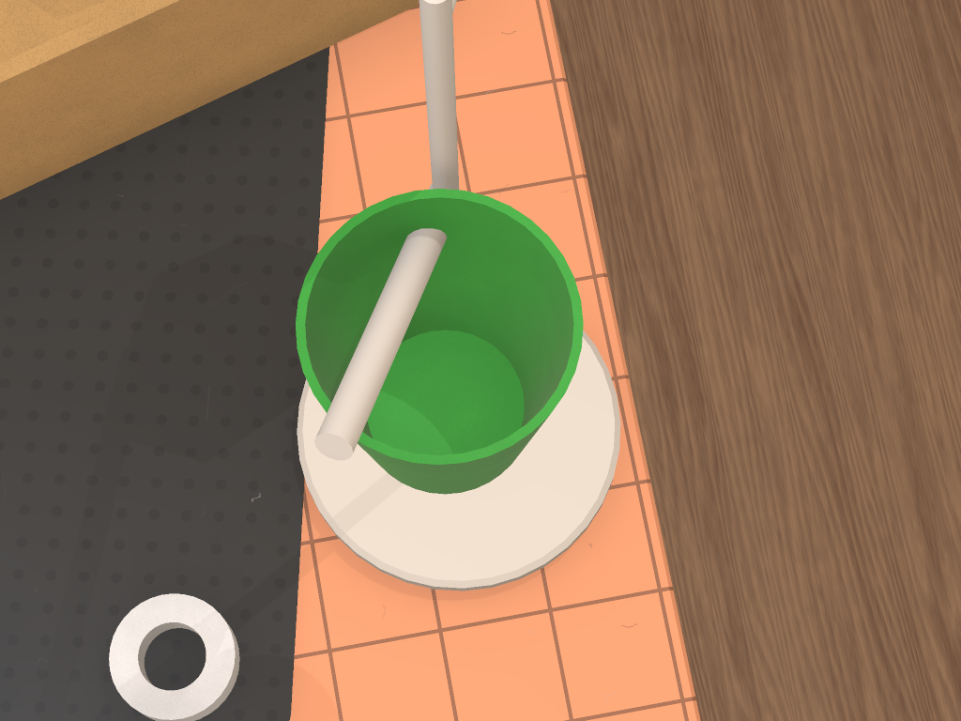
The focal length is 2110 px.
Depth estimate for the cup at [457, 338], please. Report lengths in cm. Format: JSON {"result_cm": 76.1}
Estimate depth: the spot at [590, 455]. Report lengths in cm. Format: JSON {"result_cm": 101.7}
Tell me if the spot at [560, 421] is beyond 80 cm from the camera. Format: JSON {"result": true}
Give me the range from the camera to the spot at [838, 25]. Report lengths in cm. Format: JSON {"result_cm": 208.0}
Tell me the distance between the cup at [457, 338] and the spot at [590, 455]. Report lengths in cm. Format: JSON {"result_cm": 26.9}
